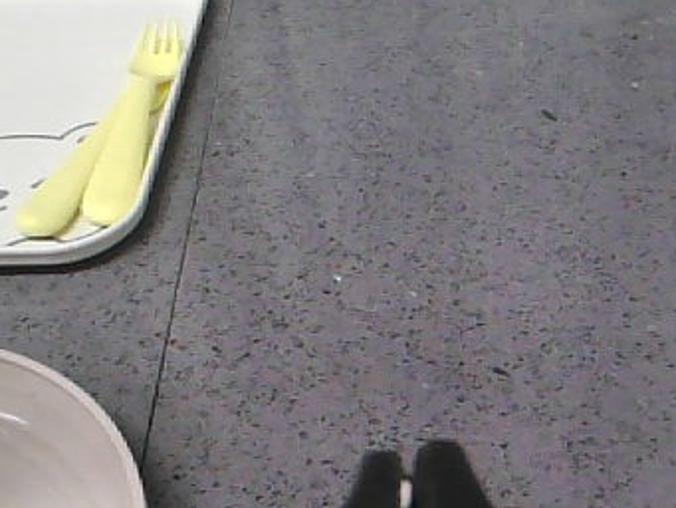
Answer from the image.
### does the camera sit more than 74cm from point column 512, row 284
no

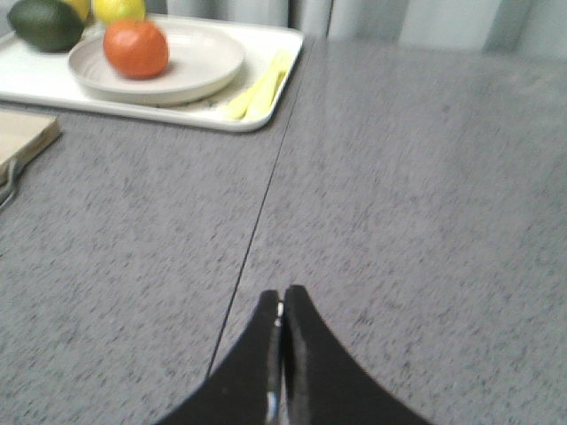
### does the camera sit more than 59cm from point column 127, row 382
no

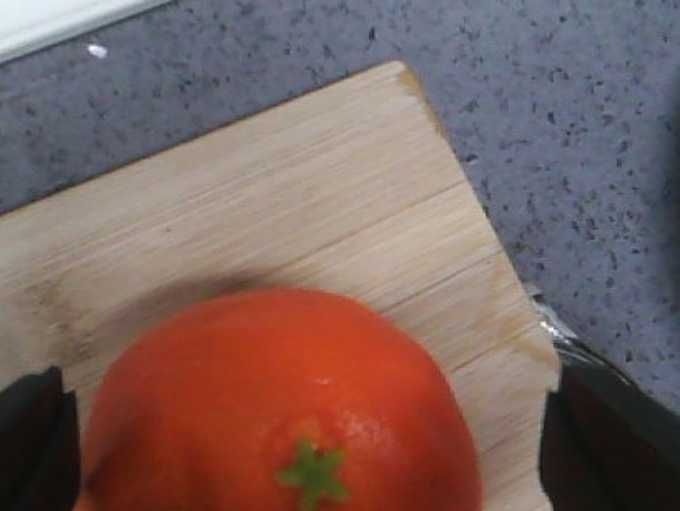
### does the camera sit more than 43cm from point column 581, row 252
no

